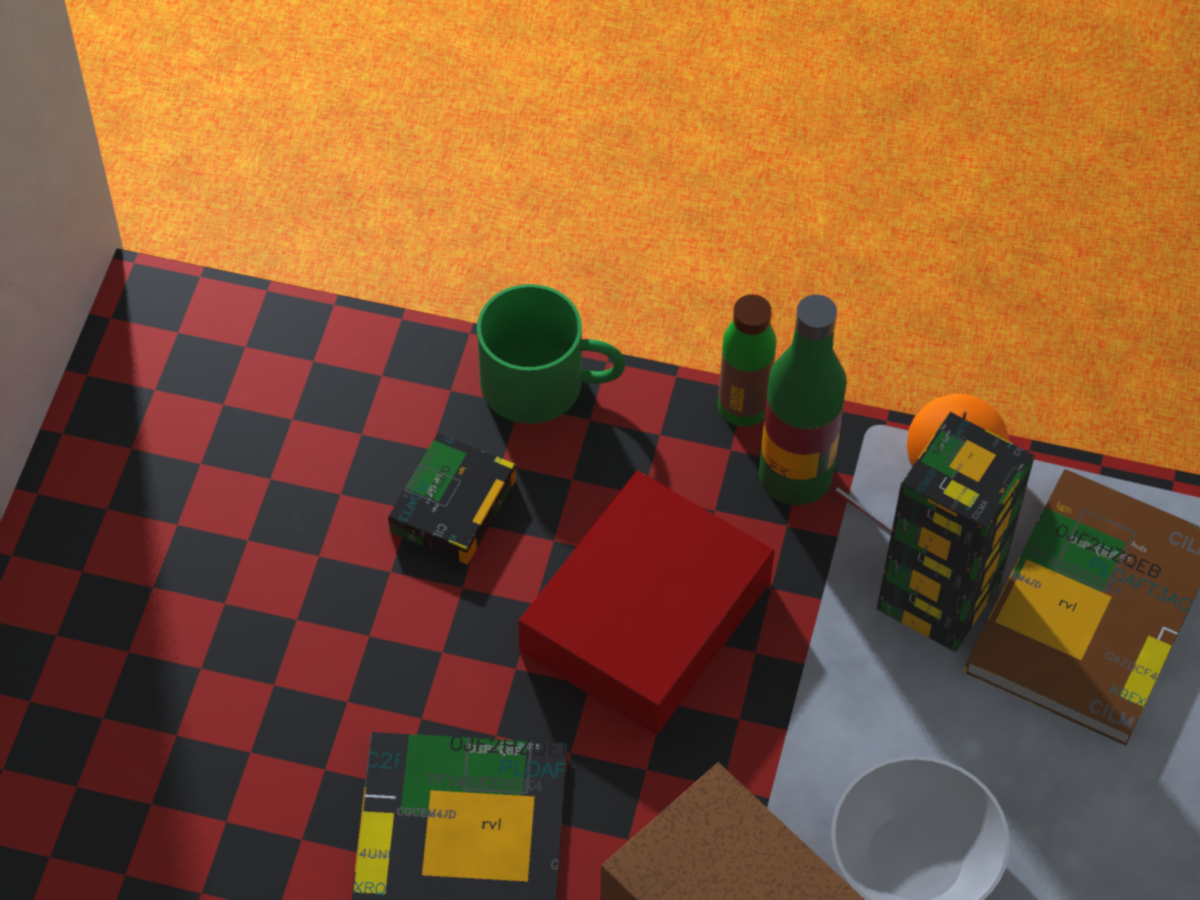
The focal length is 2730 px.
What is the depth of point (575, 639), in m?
2.080
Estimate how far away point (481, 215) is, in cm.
321.4
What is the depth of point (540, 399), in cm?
221.6
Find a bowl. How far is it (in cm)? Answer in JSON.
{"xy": [920, 832], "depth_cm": 204.8}
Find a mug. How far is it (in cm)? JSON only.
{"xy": [536, 354], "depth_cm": 227.6}
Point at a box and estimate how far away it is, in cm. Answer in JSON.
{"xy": [452, 498], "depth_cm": 217.6}
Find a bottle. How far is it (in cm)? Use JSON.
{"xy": [804, 409], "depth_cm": 208.6}
